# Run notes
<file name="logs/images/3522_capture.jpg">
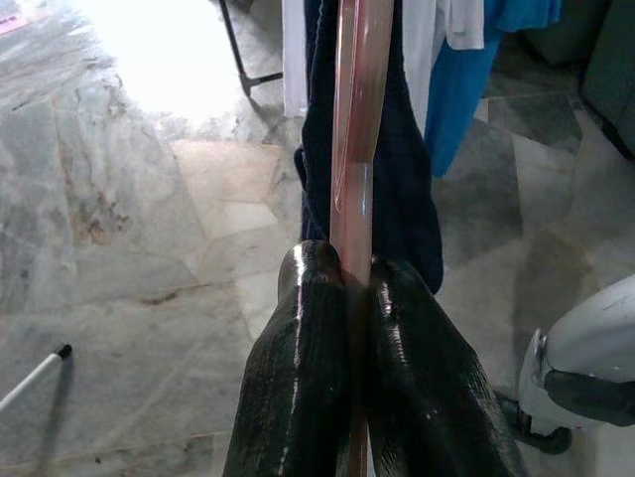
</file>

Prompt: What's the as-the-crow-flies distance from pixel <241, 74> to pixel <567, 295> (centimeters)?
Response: Close to 109.6 cm.

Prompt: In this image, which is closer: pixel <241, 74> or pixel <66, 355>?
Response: Pixel <66, 355> sits closer.

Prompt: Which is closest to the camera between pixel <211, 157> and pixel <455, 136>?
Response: Pixel <455, 136> is closest.

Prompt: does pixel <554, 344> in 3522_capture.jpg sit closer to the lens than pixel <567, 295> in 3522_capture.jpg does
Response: yes

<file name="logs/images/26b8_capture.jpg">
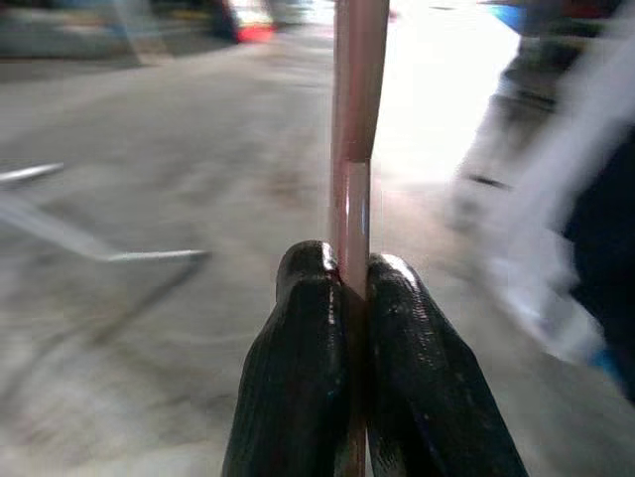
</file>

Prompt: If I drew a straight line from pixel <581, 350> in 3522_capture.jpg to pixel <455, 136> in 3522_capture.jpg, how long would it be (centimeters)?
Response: It comes to 68.0 cm.

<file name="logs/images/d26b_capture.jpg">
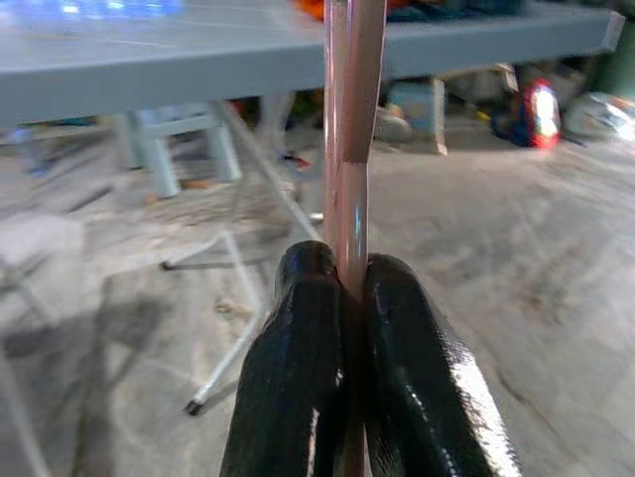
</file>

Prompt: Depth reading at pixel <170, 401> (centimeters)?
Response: Maybe 91.8 cm.

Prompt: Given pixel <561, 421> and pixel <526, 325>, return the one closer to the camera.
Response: Pixel <561, 421> is the nearer one.

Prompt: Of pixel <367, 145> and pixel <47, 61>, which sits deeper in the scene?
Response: Pixel <47, 61>, it's more distant.

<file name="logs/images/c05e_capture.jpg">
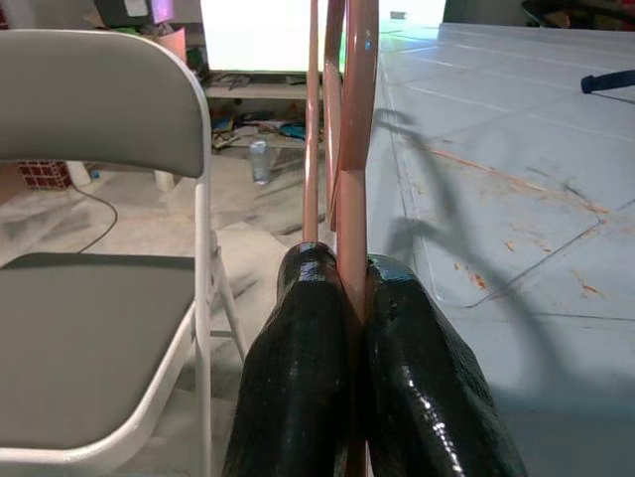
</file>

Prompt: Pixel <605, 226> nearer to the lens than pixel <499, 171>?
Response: yes

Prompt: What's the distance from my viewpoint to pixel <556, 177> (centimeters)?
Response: It's roughly 23.4 cm from the lens.

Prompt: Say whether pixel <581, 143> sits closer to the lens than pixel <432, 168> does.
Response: no

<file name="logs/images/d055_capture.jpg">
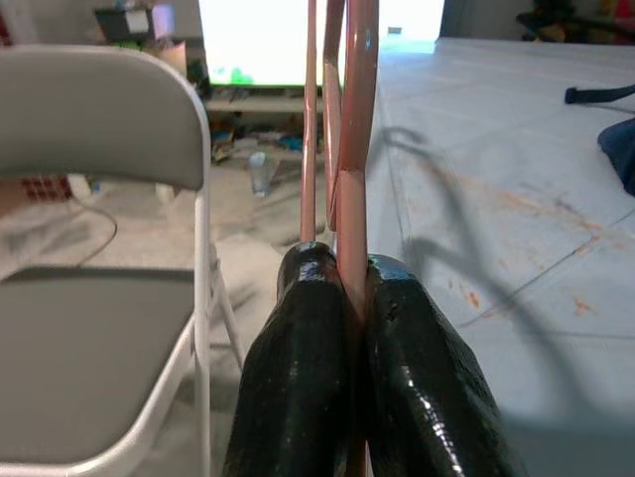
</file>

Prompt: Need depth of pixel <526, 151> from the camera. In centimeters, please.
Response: The depth is 30.3 cm.

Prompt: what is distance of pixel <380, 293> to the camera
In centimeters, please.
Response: Its depth is about 7.2 cm.

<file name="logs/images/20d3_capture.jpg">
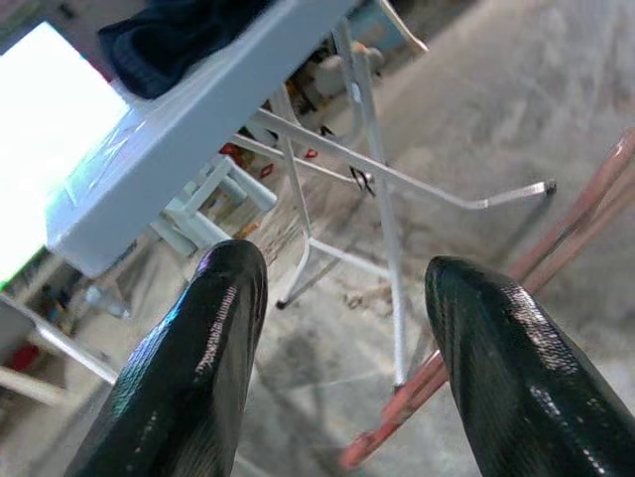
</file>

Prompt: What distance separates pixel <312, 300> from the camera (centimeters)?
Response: The depth is 121.6 cm.

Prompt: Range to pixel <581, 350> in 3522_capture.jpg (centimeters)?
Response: 40.7 cm from the camera.

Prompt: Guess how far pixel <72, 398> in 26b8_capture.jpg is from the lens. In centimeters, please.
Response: 78.2 cm from the camera.

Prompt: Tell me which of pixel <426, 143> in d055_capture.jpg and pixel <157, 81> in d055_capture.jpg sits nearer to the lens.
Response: Pixel <426, 143> in d055_capture.jpg, it seems.

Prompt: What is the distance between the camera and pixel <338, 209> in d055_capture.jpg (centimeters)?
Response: 8.7 cm.

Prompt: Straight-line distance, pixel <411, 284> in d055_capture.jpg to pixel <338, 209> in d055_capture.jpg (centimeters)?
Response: Roughly 2.4 cm in a straight line.

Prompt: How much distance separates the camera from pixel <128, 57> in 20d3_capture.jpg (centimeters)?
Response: 40.6 cm, roughly.

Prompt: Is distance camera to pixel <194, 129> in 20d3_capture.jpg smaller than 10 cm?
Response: no

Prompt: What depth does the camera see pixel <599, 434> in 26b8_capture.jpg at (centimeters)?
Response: Approximately 84.4 cm.

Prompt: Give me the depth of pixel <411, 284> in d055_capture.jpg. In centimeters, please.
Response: Looks like 7.3 cm.

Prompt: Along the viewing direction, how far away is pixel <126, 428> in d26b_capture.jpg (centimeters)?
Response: It's 87.0 cm away.

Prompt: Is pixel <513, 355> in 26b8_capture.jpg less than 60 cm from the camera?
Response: no

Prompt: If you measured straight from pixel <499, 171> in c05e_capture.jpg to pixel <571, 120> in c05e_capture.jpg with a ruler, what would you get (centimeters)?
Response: About 13.2 cm.

